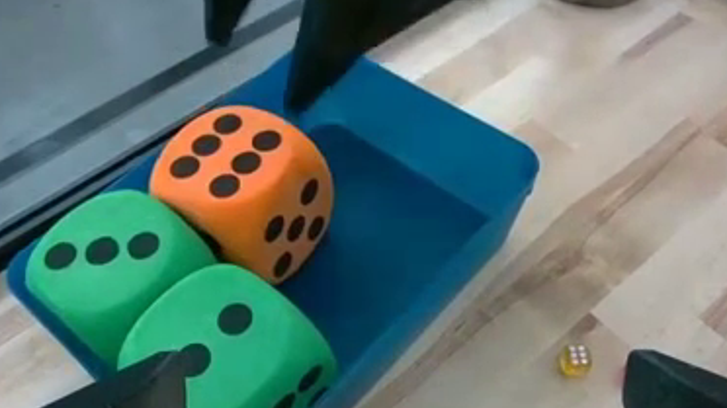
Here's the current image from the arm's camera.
Distance from the claw tips to the orange-red die is estimated at 0.241 metres.
